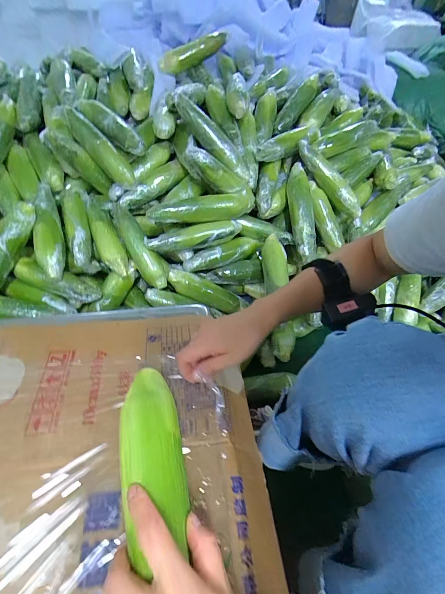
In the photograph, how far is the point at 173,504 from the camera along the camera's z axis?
0.248m

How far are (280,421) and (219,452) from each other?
85 mm

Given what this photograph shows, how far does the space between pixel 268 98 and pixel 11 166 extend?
2.232 feet

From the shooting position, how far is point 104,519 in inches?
11.89

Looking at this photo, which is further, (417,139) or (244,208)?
(417,139)

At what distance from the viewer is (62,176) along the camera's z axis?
0.708 meters

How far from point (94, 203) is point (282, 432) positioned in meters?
0.623

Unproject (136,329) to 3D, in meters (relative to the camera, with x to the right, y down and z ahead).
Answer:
(-0.131, 0.050, 0.464)

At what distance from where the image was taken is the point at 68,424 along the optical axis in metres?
0.364

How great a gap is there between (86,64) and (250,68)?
18.34 inches

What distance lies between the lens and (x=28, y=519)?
301 mm

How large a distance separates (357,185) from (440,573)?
87.3 cm

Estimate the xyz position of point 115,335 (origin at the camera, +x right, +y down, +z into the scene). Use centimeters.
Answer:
(-16.0, 5.7, 45.5)

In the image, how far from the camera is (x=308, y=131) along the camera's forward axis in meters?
0.802

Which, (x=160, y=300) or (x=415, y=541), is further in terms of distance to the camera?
(x=160, y=300)

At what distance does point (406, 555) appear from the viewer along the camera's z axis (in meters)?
0.189

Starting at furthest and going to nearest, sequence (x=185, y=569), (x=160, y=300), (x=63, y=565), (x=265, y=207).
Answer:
(x=265, y=207), (x=160, y=300), (x=63, y=565), (x=185, y=569)

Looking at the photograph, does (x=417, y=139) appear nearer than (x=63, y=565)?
No

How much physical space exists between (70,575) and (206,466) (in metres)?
0.148

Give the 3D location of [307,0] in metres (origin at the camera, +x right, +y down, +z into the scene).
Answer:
(0.309, -1.081, 1.116)

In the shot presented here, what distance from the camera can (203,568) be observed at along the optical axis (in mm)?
221

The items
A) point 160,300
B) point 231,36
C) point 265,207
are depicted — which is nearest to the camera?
point 160,300

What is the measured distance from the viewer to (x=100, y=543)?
0.948ft
